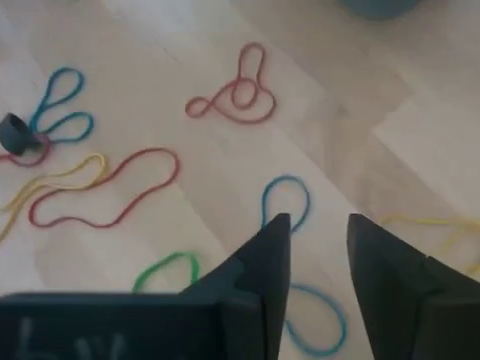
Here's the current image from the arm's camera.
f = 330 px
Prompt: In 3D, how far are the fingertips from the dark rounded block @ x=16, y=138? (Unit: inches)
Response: 12.4 inches, roughly.

